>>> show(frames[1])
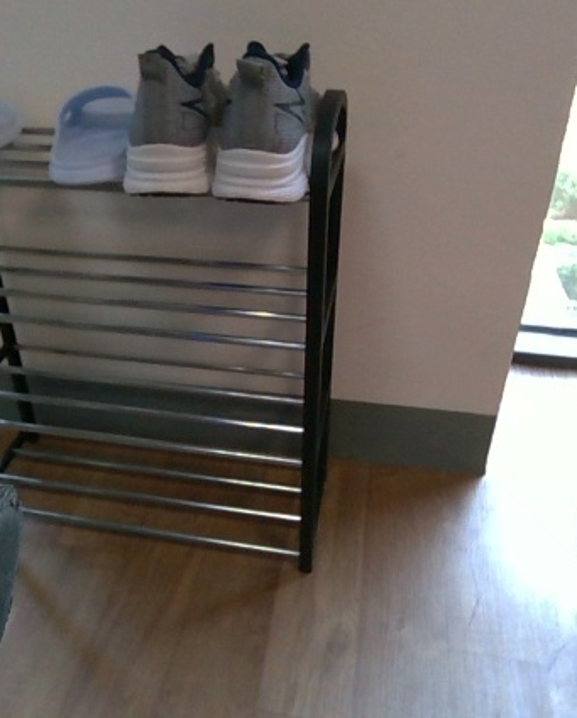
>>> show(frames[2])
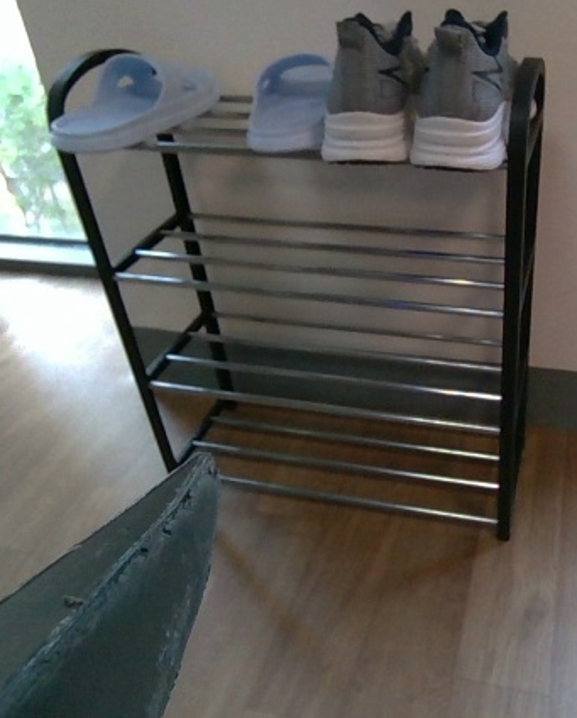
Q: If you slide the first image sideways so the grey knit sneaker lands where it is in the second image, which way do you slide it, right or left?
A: Right
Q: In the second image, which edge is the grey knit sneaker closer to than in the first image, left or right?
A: Right
